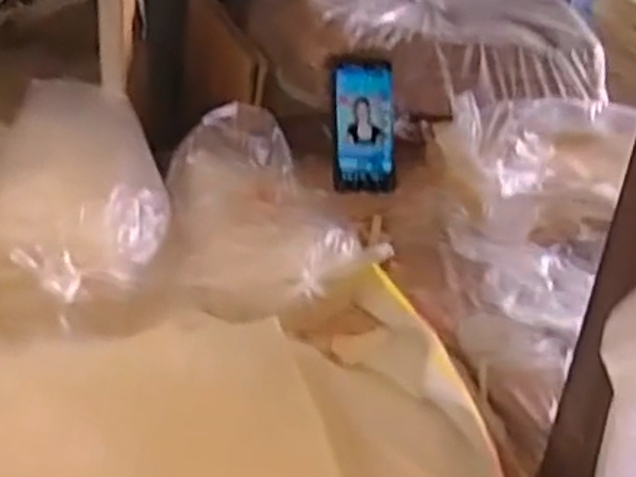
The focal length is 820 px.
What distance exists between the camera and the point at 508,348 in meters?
0.703

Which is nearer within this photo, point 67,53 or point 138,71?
point 138,71

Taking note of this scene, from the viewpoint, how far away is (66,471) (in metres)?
0.572

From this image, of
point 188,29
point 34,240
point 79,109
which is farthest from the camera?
point 188,29

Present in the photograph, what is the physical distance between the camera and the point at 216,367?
2.179 ft

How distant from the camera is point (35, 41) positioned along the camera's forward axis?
52.00 inches

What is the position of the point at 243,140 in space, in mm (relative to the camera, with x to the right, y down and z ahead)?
(-84, -111, 930)

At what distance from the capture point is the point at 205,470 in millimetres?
581

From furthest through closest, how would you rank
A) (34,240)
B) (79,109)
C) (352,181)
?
(352,181) > (79,109) > (34,240)

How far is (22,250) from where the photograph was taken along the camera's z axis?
2.258ft

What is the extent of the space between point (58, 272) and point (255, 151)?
304 millimetres

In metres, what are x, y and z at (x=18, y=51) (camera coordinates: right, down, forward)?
(-0.468, -0.292, 1.304)

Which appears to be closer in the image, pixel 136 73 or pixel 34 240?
pixel 34 240

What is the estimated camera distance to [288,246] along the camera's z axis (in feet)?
2.549

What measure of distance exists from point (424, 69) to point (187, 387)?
1.816ft

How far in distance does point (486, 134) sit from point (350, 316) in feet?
1.026

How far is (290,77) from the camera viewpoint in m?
1.025

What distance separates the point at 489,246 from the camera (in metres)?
0.818

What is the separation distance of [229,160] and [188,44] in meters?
0.501

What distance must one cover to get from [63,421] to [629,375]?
39.4 cm

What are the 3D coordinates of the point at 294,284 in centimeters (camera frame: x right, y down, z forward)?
(-2.1, 4.2, 74.6)

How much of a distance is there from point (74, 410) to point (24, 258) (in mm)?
148

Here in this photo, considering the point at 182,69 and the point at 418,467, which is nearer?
the point at 418,467
